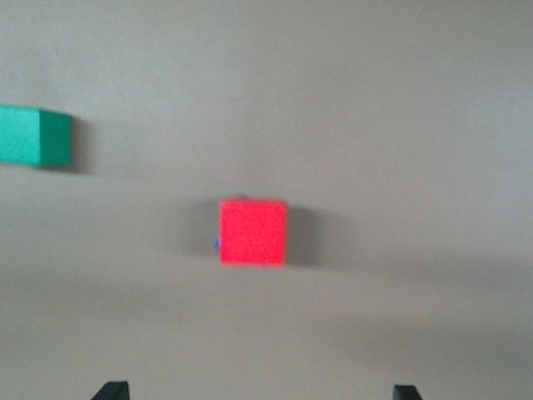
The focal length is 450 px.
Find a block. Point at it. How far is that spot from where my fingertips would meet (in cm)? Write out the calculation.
Where the fingertips would meet: at (266, 395), depth ≈ 16.4 cm
Block: at (29, 135), depth ≈ 38.8 cm
Ahead = object depth - fingertip depth = 38.8 - 16.4 = 22.4 cm
Right of the fingertips ≈ -22.2 cm
Down from the fingertips ≈ -14.5 cm
Distance = √(ahead² + right² + down²) = √(22.4² + (-22.2)² + (-14.5)²) = 34.7 cm
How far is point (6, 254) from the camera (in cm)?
45.4
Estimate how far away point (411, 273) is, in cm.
44.2
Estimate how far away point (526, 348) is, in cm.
44.8
